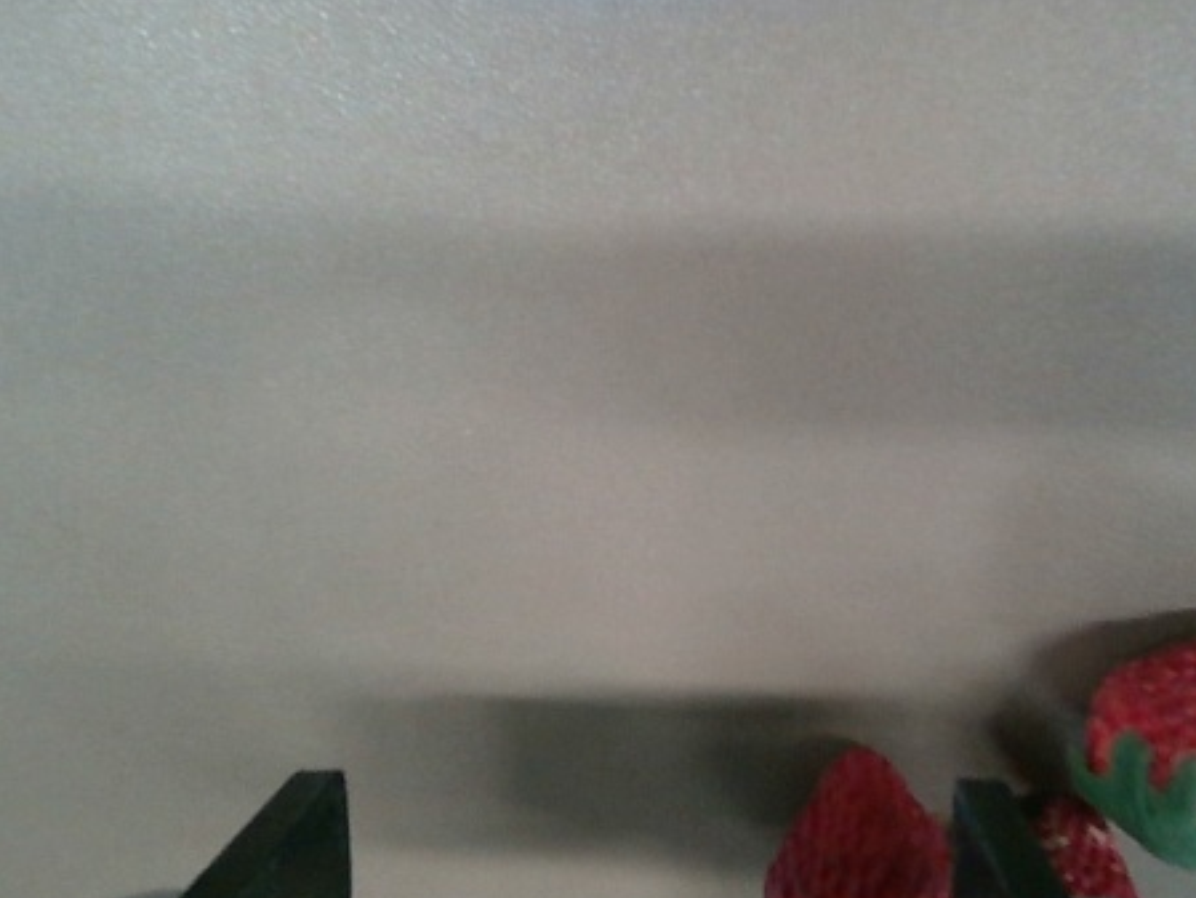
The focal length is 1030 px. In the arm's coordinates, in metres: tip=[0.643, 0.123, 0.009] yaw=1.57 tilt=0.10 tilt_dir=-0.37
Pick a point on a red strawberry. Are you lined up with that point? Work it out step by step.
Red strawberry: pixel (1192, 766)
Going straight down, the gripper lands at: (668, 750)
Gap right in the image ≈ 0.079 m
Gap up in the image ≈ 0.010 m
Image right, in the arm's axes = (cos(yaw), sin(yaw)) = (cos(1.57), sin(1.57)) = (0.001, 1.000)
Image up, in the arm's axes = (-sin(yaw), cos(yaw)) = (-1.000, 0.001)
Move = gap right · image right + gap up · image up = 0.079 · (0.001, 1.000) + 0.010 · (-1.000, 0.001) = (-0.010, 0.079) m
New position = tip + move = (0.643, 0.123) + (-0.010, 0.079) = (0.633, 0.202) m
Distance to move = √((-0.010)² + 0.079²) = 0.080 m
Lined up (within 0.02 m)? 0.080 ≥ 0.02, so no
